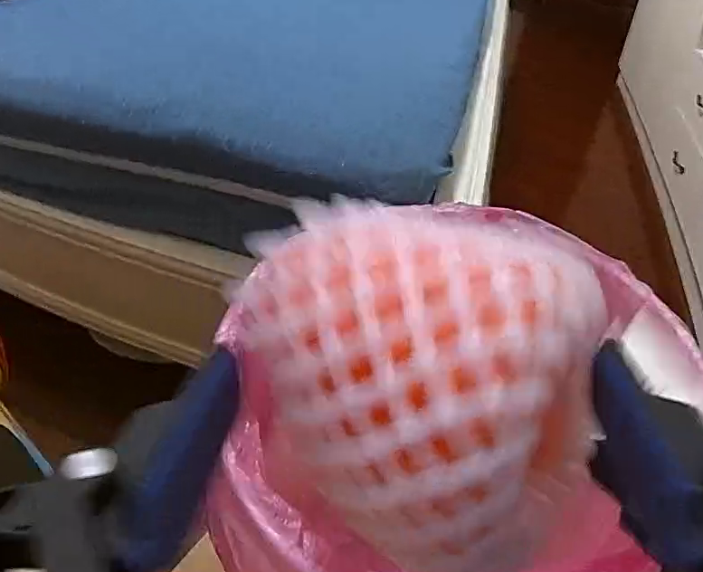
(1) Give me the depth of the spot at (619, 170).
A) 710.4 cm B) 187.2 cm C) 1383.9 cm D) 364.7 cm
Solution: B)
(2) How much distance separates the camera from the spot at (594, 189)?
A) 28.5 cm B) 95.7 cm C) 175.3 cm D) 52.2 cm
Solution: C)
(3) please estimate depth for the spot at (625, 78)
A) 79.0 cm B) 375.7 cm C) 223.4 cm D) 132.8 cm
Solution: C)
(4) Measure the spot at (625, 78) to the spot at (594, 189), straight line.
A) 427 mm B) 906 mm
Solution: B)
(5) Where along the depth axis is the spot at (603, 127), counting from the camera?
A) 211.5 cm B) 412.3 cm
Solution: A)
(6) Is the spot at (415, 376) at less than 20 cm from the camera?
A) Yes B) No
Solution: A)
